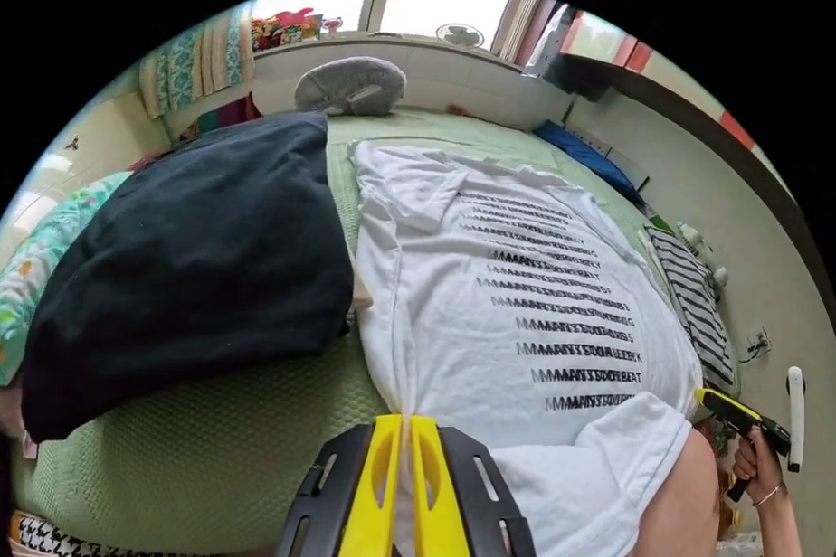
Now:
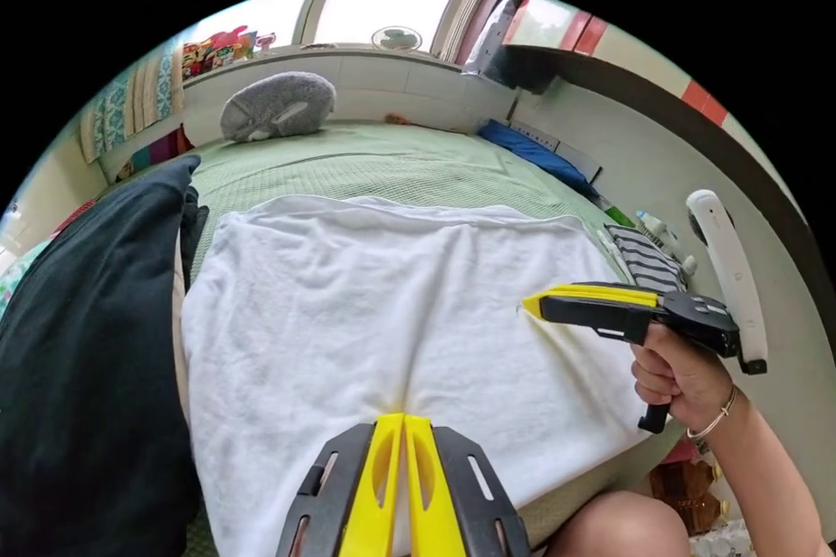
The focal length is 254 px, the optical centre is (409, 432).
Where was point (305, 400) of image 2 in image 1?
[427, 289]
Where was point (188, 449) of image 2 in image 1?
[353, 285]
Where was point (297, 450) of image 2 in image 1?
[421, 317]
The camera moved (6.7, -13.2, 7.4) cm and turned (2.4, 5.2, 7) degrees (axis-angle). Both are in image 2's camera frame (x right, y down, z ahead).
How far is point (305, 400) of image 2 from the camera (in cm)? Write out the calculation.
Match in image 1: (427, 289)
Lens distortion: too large to triangulate
Estimated depth ≈ 21.2 cm
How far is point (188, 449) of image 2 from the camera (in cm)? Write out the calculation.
Match in image 1: (353, 285)
Lens distortion: too large to triangulate
Estimated depth ≈ 13.8 cm
